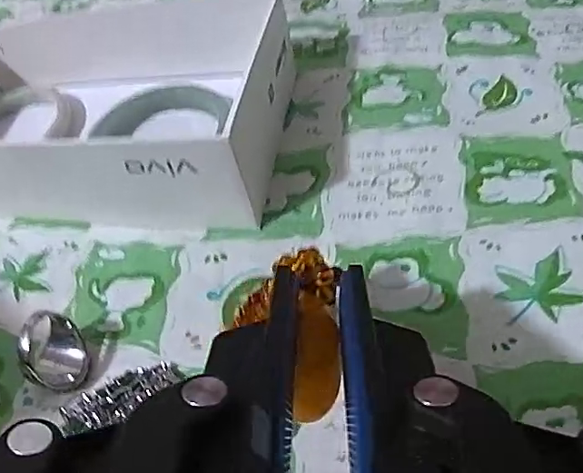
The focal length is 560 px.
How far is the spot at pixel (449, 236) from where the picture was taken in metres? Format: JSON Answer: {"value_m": 0.181}
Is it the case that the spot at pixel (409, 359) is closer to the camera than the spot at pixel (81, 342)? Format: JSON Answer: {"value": true}
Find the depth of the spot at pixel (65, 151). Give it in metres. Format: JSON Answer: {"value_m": 0.185}
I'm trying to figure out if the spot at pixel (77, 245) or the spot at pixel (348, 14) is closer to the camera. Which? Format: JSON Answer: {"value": "spot at pixel (77, 245)"}
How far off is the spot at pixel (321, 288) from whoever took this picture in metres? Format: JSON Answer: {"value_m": 0.127}
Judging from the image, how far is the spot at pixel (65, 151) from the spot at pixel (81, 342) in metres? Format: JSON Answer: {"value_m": 0.067}
